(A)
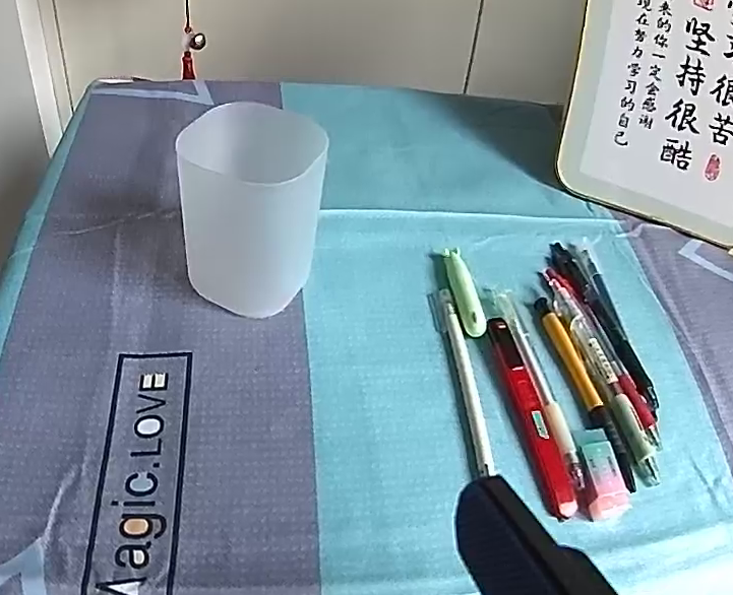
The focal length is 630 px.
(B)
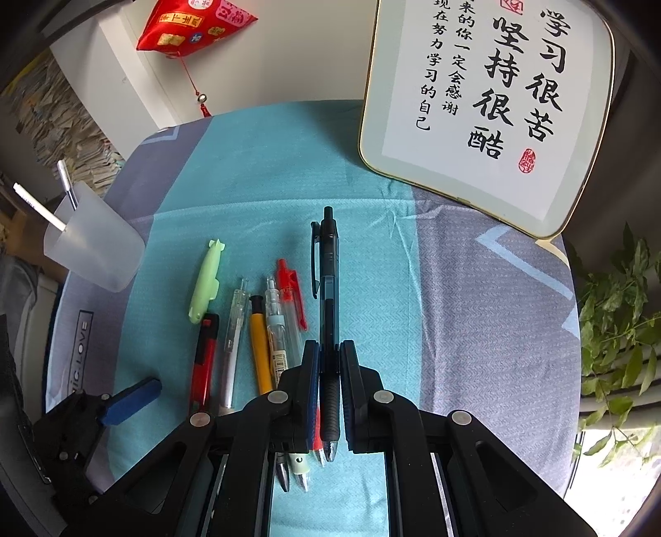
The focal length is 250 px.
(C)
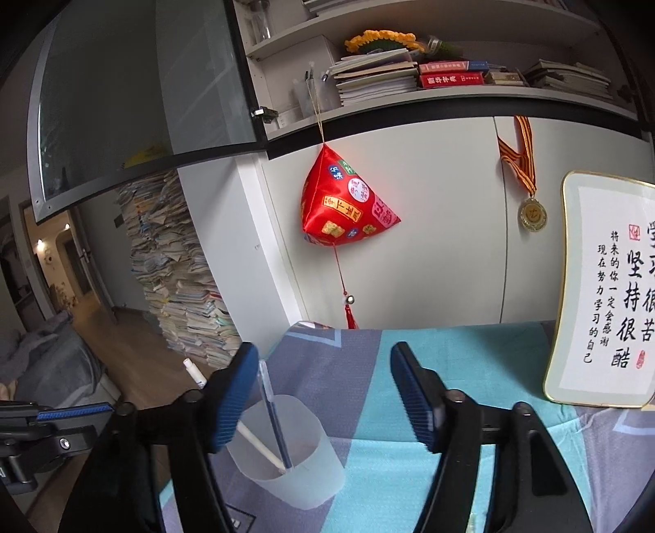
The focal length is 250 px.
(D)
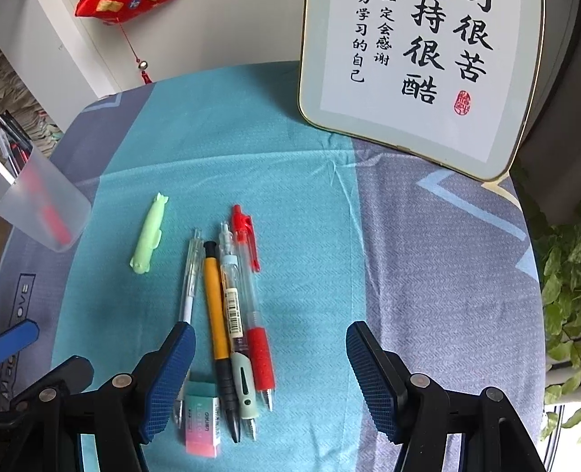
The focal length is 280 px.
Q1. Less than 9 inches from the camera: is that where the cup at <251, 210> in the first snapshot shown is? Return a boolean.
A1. False

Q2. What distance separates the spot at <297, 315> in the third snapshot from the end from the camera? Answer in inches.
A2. 6.3

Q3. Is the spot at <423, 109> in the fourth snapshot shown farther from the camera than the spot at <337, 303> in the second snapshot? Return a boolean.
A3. True

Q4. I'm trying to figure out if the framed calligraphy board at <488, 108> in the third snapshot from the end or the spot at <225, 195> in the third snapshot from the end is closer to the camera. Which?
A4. framed calligraphy board at <488, 108> in the third snapshot from the end

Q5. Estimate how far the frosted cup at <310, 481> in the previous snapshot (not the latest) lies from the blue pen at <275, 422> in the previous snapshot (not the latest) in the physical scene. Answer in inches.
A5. 2.2

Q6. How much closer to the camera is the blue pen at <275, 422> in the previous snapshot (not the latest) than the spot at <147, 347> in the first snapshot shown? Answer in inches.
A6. 5.7

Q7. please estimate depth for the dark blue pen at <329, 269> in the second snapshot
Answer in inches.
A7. 5.5

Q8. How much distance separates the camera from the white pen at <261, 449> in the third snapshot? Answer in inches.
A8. 6.3

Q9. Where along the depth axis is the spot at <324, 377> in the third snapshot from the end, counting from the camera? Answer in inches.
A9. 4.5

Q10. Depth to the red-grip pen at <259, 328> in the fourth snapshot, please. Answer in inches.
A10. 6.2

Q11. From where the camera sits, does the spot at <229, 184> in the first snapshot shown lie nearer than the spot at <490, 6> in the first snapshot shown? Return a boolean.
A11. True

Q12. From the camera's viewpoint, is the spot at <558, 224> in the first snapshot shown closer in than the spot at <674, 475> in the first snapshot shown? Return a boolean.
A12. False

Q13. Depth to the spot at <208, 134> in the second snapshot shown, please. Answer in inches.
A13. 10.6

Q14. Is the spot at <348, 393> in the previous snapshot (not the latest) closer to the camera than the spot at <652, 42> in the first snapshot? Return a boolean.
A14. True

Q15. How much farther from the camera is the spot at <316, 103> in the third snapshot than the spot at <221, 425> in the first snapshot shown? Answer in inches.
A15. 6.5

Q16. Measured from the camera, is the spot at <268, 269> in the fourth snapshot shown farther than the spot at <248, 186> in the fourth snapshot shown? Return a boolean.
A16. False

